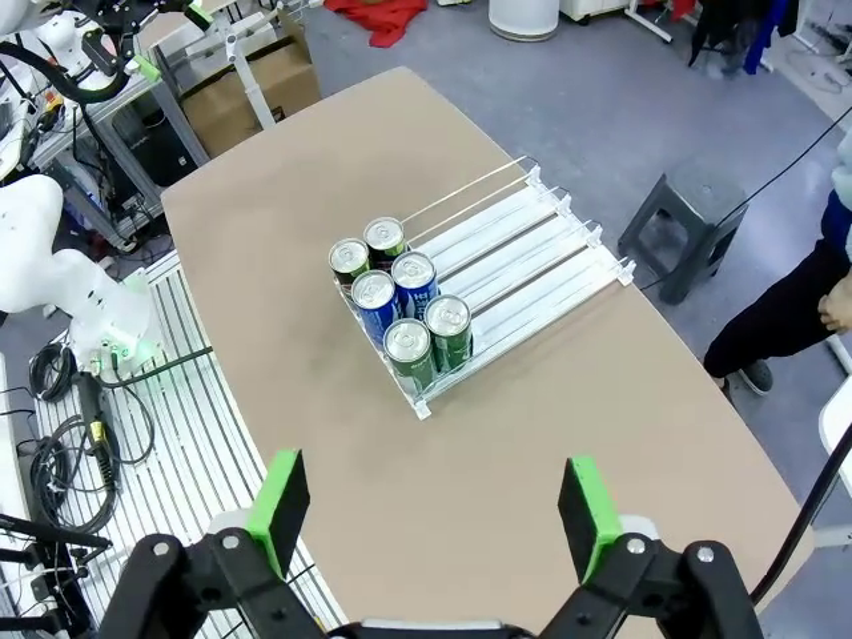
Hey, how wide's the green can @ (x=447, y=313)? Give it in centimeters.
I'd estimate 4.2 centimeters.

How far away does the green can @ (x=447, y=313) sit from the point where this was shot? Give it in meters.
0.531 meters, roughly.

